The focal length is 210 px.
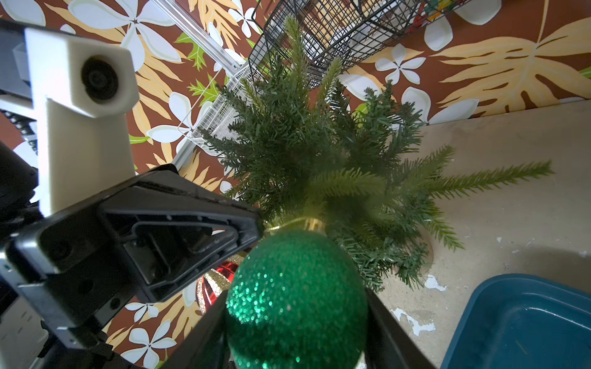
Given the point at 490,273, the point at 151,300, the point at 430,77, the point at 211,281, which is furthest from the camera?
the point at 430,77

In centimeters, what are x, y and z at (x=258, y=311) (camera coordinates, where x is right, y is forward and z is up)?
(-1.2, 6.8, -3.9)

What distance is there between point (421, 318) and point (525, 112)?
37.7 cm

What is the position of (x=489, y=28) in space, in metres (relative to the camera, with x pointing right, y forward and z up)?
(0.296, 0.314, 0.221)

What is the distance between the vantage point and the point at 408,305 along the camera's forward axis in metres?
0.346

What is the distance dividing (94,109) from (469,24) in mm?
475

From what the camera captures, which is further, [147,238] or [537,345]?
[537,345]

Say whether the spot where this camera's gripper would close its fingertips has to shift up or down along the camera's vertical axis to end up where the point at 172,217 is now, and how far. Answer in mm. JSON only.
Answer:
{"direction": "up", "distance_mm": 34}

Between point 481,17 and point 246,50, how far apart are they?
0.568 metres

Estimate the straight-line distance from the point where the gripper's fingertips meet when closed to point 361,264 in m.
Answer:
0.142

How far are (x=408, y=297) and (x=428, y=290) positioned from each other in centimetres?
3.5

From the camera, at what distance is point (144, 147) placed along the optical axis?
635 mm

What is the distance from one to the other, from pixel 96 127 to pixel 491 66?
53.0cm

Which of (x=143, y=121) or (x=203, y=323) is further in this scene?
(x=143, y=121)

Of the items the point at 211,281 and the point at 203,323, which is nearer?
the point at 203,323

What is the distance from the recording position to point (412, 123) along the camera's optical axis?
22.7cm

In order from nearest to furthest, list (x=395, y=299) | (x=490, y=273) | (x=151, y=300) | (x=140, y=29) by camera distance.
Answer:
(x=151, y=300), (x=490, y=273), (x=395, y=299), (x=140, y=29)

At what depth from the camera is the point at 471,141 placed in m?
0.407

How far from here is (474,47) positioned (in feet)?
1.125

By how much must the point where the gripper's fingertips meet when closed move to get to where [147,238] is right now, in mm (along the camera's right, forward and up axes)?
(-85, 23, 21)

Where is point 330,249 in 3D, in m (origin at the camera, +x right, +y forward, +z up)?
(0.014, 0.080, -0.024)

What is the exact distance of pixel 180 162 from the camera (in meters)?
0.658

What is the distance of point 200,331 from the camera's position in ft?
0.233

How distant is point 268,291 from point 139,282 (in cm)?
10.0

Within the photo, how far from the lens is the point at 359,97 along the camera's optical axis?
22.69 inches

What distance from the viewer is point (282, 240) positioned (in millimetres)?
80

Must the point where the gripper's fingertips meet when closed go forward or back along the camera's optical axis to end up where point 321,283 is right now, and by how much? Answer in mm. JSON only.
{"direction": "back", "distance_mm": 26}
